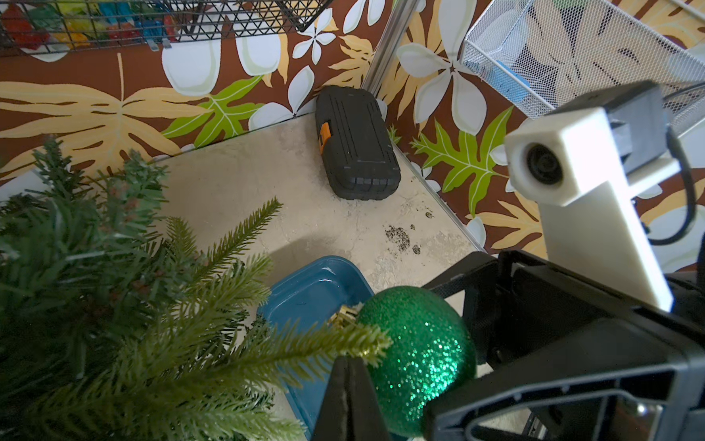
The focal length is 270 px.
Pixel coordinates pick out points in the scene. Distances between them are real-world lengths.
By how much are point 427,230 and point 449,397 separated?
50.6 centimetres

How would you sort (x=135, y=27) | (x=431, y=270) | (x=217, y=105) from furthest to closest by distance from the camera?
1. (x=431, y=270)
2. (x=217, y=105)
3. (x=135, y=27)

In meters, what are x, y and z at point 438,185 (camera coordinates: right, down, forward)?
(0.226, -0.087, 0.705)

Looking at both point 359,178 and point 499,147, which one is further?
point 499,147

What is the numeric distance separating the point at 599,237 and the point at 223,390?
175 mm

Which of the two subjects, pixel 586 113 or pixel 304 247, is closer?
pixel 586 113

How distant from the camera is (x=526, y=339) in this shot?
0.150 meters

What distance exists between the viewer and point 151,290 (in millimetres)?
109

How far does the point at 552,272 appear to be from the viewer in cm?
14.0

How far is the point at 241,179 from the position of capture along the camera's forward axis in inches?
18.93

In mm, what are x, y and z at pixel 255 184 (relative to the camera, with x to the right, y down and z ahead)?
(-180, -62, 487)

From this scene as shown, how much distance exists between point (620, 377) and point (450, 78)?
0.597m

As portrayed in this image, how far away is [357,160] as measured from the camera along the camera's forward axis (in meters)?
0.507

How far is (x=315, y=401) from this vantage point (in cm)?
36.5

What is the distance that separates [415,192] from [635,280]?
1.691ft

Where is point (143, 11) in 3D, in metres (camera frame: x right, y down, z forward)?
(-0.158, -0.148, 0.198)

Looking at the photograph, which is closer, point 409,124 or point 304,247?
point 304,247

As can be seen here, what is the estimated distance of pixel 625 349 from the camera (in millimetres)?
92

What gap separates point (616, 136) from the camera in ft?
0.343

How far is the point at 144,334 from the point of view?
108 mm

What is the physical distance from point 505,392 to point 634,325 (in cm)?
5.6

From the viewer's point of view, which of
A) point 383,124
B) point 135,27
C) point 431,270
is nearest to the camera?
point 135,27

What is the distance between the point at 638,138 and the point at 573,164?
0.028 m
